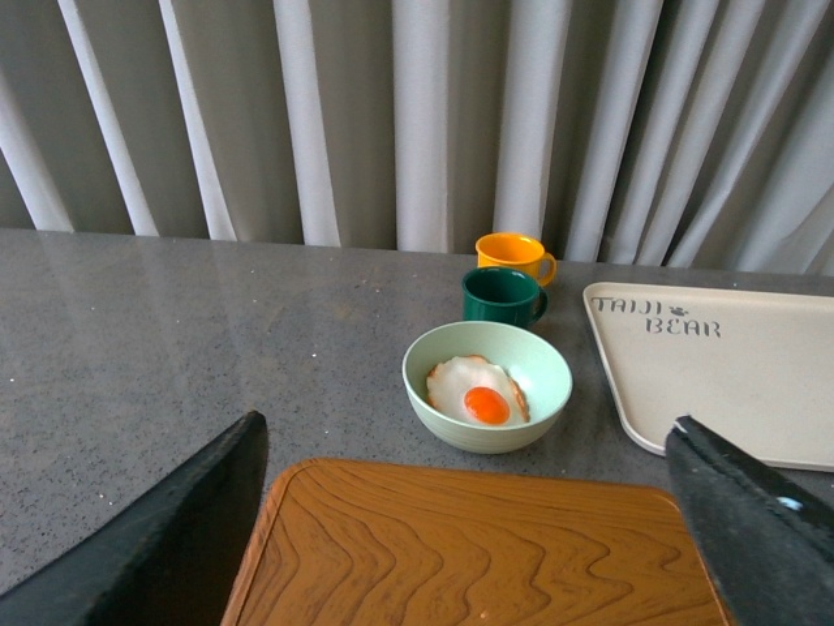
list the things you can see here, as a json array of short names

["yellow mug", "green mug", "light green bowl", "fried egg", "cream tray with lettering", "brown wood-grain tray", "grey speckled tabletop", "grey curtain", "dark gripper fingers"]

vertical offset, wrist-cam image, gripper line to the wooden cutting board at column 482, row 549
[millimeters]

Approximately 210 mm down.

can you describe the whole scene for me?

a pale green bowl with a fried egg in it sits on a grey speckled table, with a green mug and a yellow mug behind it. a cream tray with lettering is on the right and a brown wood-grain tray is at the front, between two dark gripper fingers. a grey curtain hangs across the back.

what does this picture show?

a gripper's view of a grey table with a fried egg in a bowl, two mugs and two trays in front of a curtain.

